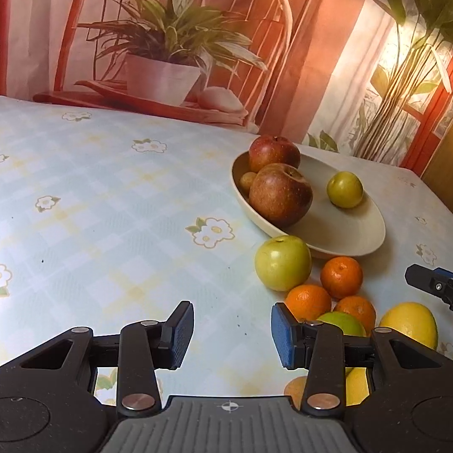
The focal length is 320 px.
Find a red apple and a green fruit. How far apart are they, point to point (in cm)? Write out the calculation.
Red apple: at (279, 195), depth ~ 28.5 cm
Green fruit: at (282, 258), depth ~ 24.2 cm
Gap in the image plane ~ 5.4 cm
Depth gap = 28.5 - 24.2 = 4.3 cm
Distance = sqrt(gap in the image plane**2 + depth gap**2) = sqrt(5.4**2 + 4.3**2) = 6.9 cm
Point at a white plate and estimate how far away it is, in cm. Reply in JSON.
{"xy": [331, 231], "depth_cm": 35.0}
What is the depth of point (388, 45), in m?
0.519
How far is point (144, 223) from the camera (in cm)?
28.4
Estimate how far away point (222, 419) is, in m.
0.054
